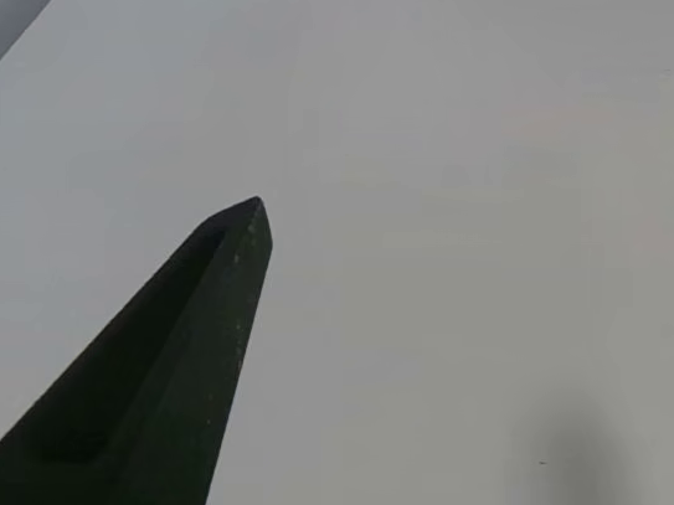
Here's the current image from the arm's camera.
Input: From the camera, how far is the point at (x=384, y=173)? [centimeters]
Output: 28.3 cm
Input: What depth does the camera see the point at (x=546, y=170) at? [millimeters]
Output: 268 mm
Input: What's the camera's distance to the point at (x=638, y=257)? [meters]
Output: 0.232 m
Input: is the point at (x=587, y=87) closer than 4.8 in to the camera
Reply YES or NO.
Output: NO
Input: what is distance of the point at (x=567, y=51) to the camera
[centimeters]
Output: 31.5 cm
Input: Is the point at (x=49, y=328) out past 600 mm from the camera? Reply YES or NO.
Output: NO
